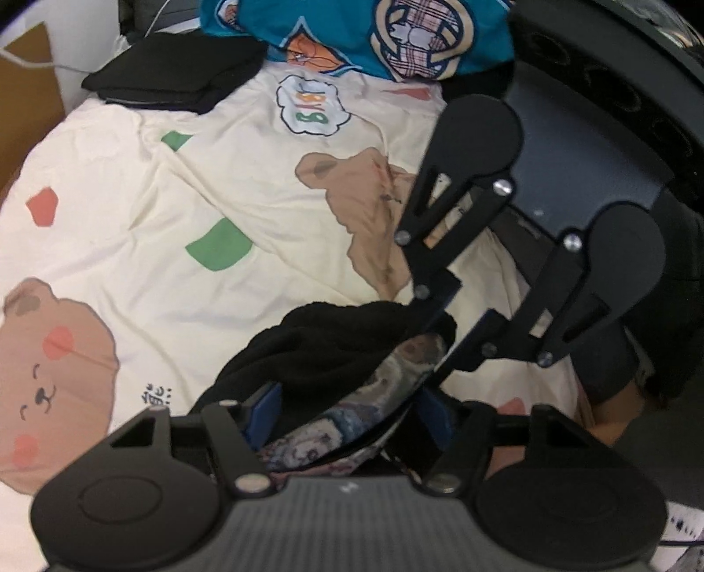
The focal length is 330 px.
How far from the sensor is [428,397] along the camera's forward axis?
12.9 cm

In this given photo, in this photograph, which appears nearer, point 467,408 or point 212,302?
point 467,408

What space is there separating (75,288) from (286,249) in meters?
0.224

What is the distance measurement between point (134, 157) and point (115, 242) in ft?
0.461

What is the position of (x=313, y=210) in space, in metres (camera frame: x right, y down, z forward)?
(-0.039, -0.105, 0.336)

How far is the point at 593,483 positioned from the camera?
0.045 meters

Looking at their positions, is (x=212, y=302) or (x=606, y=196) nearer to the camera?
(x=606, y=196)

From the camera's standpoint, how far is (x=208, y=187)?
319mm

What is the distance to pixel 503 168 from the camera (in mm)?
120

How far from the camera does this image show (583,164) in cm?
9.9

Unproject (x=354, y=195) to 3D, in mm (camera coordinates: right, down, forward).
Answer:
(6, -129, 354)

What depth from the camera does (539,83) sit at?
3.73 inches

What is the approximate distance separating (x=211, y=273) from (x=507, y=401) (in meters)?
0.305

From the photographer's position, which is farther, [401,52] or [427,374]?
[401,52]

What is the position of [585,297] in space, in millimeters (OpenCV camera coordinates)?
(98, -5, 110)

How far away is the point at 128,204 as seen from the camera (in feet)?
0.948

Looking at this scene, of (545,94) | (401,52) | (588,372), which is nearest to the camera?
(545,94)

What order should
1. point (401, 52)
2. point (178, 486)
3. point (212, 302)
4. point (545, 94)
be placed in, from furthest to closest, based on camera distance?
point (401, 52), point (212, 302), point (545, 94), point (178, 486)

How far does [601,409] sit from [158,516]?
0.451m

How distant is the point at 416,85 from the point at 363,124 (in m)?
0.202

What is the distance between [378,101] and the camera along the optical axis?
0.470 meters

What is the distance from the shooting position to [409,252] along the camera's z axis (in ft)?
0.505

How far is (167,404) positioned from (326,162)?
0.322 m
